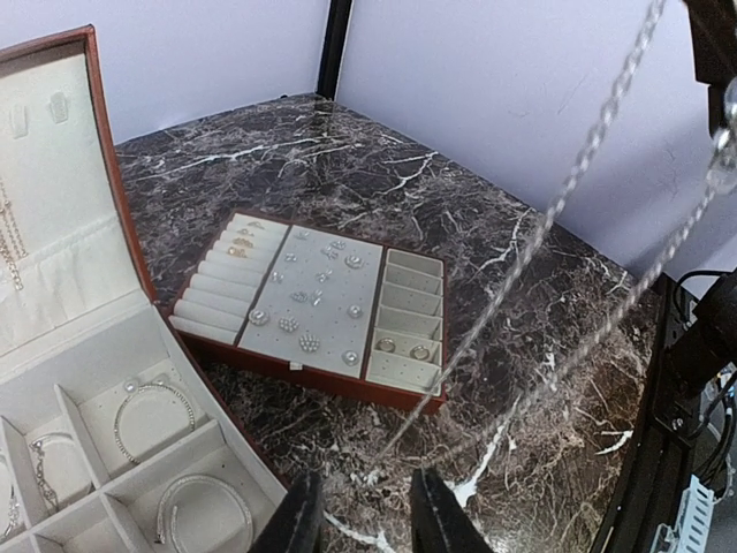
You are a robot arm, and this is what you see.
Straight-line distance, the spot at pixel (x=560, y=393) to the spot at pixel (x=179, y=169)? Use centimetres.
48.7
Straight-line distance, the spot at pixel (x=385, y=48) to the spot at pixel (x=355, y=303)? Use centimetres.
57.0
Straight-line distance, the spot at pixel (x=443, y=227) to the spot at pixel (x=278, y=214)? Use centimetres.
18.9
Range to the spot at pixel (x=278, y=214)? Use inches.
16.3
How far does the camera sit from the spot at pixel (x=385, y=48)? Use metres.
0.657
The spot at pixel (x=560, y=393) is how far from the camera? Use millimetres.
307
